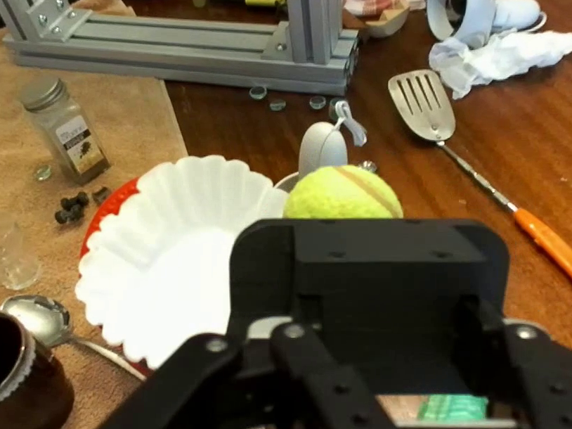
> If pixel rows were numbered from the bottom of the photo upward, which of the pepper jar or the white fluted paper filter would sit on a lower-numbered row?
the white fluted paper filter
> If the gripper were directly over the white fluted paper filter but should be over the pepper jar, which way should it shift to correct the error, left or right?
left
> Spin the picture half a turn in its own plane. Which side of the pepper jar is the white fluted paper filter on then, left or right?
left
